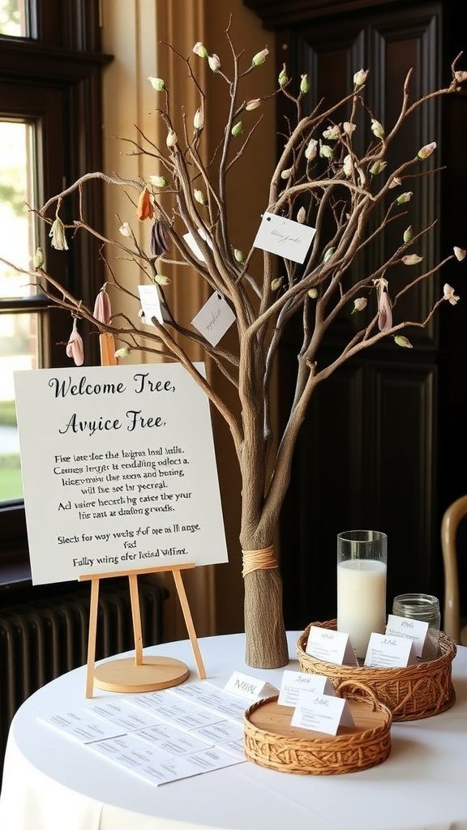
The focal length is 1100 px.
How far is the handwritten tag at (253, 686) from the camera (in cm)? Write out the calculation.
Edges: (229, 678), (276, 695)
True size ~ 8.3 cm
Apparent size = sqrt((276 - 229)**2 + (695 - 678)**2) = 50 px
Distance = focal length * true size / apparent size = 1100 * 8.3 / 50 = 182.6 cm
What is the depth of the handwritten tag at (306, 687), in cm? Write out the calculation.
Edges: (278, 692), (335, 692)
True size ~ 8.2 cm
Apparent size = 335 - 278 = 57 px
Distance = focal length * true size / apparent size = 1100 * 8.2 / 57 = 158.2 cm
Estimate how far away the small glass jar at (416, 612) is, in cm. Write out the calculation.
Edges: (422, 593), (422, 659)
True size ~ 10.8 cm
Apparent size = 659 - 593 = 66 px
Distance = focal length * true size / apparent size = 1100 * 10.8 / 66 = 180.0 cm
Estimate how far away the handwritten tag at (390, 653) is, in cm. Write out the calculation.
Edges: (365, 656), (415, 656)
True size ~ 7.9 cm
Apparent size = 415 - 365 = 50 px
Distance = focal length * true size / apparent size = 1100 * 7.9 / 50 = 173.8 cm
